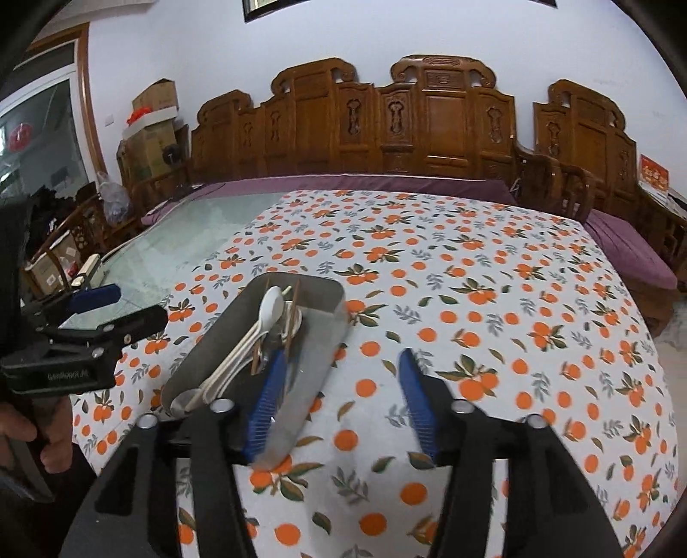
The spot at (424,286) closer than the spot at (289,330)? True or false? false
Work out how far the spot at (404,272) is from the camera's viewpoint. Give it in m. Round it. 0.38 meters or so.
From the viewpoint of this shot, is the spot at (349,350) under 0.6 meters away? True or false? true
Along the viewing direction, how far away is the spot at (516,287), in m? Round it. That's 0.33 meters.
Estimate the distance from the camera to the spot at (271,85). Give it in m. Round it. The camera is 1.18 meters from the spot at (271,85).
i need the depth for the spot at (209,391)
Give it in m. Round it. I'd say 0.22 meters.
